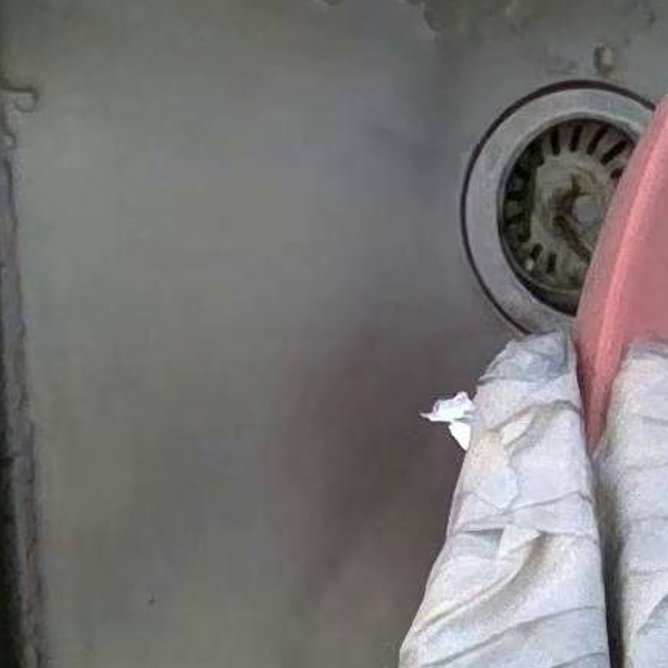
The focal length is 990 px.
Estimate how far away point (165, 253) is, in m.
0.42
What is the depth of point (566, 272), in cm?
47.1
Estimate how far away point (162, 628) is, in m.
0.41
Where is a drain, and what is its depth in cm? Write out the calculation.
Pixel: (559, 145)
Endpoints: (497, 306), (580, 86)
Span in the image = √((580 - 497)² + (306 - 86)²) = 235 px
Real span ≈ 11.5 cm
Depth = focal length · real span / span in the image = 990 · 11.5 / 235 = 48.4 cm
